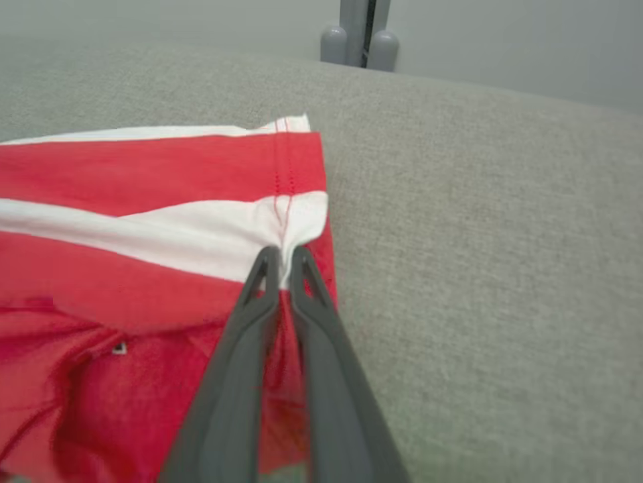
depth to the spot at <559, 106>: 198 mm.
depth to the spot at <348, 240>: 136 mm.
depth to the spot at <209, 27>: 487 mm.
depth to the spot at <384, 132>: 174 mm.
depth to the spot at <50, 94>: 193 mm.
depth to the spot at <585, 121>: 191 mm.
